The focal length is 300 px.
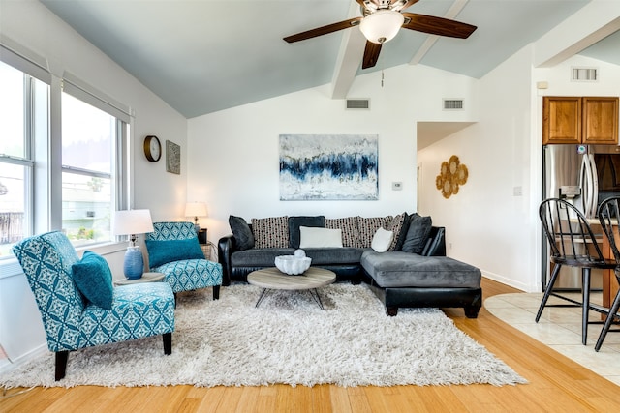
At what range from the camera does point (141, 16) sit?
2400 millimetres

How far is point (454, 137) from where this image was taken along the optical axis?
5.34 metres

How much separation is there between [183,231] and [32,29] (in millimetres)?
2189

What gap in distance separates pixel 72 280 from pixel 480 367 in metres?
2.47

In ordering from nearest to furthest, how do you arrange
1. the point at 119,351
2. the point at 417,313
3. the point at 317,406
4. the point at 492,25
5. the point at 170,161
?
the point at 317,406 → the point at 119,351 → the point at 417,313 → the point at 492,25 → the point at 170,161

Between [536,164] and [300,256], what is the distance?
3115 mm

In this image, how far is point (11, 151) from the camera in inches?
78.2

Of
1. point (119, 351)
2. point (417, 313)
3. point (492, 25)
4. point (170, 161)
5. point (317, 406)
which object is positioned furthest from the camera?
point (170, 161)

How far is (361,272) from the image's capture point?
3777 mm

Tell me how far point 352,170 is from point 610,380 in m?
3.59

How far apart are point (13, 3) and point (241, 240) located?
286 cm

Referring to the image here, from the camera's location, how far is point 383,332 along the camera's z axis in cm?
229

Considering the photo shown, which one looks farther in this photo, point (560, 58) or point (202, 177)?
point (202, 177)

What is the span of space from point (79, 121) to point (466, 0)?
12.5ft

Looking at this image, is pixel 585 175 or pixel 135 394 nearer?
pixel 135 394

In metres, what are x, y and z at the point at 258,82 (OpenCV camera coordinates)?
(-0.72, -1.73, 4.15)

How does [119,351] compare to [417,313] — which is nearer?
[119,351]

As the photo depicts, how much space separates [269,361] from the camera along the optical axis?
188 centimetres

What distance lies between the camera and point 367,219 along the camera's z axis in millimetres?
4441

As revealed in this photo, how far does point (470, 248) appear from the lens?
489 centimetres

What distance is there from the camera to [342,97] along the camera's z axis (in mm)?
4699

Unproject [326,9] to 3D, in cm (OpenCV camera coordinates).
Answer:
(16, -188, 283)

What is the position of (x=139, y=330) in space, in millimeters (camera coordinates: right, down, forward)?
(-1058, 767, 1839)
